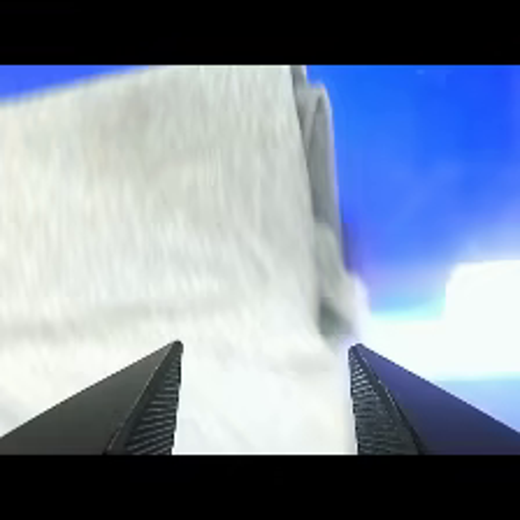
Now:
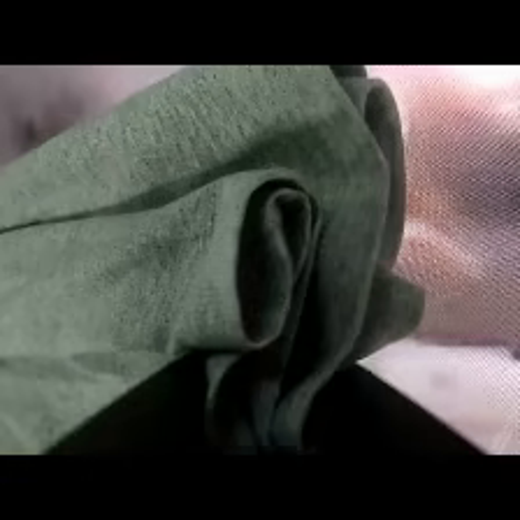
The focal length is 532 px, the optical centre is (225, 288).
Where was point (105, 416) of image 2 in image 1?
on the gripper
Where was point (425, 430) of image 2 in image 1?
on the gripper
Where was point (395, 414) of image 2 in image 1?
on the gripper
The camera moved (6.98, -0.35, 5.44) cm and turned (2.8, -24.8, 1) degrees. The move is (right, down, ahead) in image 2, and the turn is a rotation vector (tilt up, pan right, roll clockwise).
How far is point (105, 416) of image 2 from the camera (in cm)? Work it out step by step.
Same point in image 1: it moves with the camera, so can't triangulate
Depth ≈ 10.8 cm
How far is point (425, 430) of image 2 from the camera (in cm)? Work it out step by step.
Same point in image 1: it moves with the camera, so can't triangulate
Depth ≈ 10.4 cm
